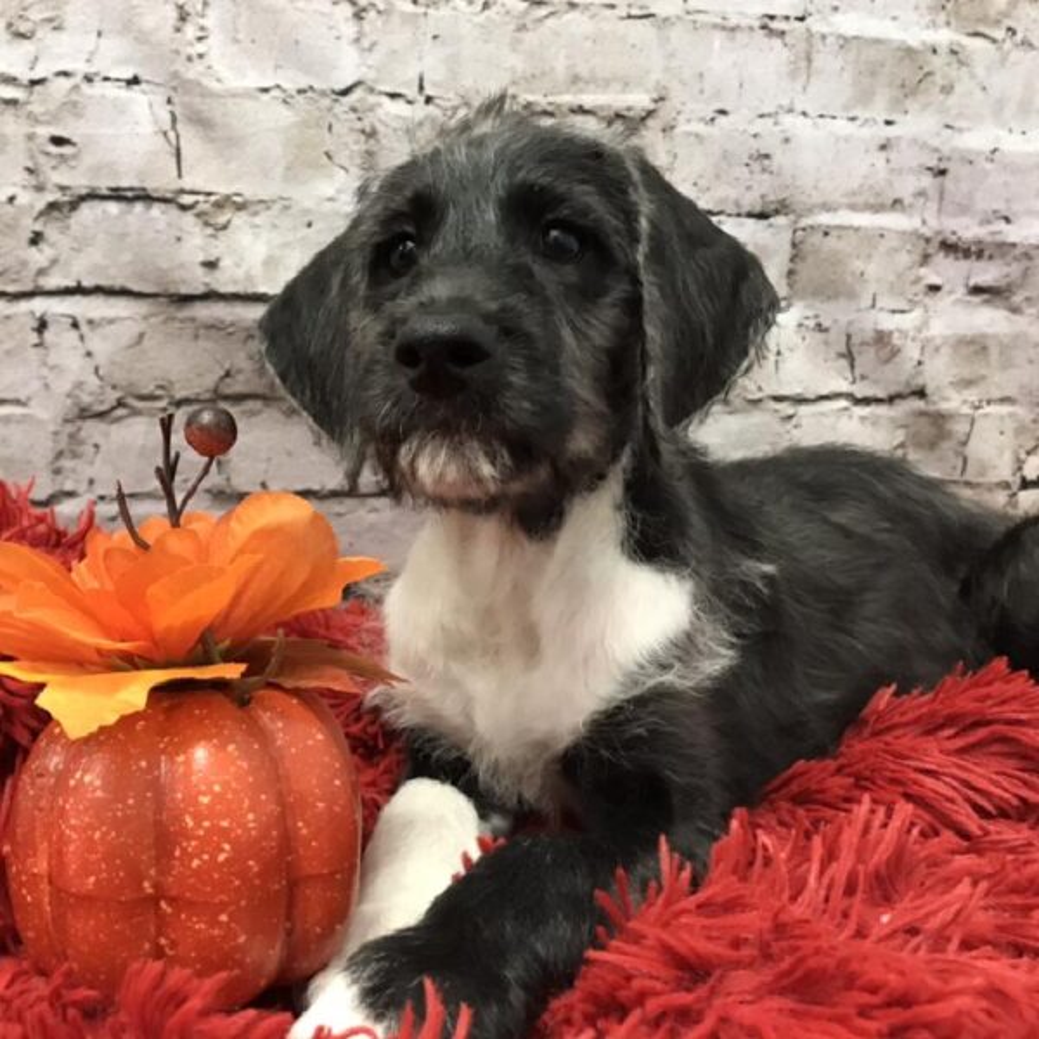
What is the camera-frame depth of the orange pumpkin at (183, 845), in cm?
33.3
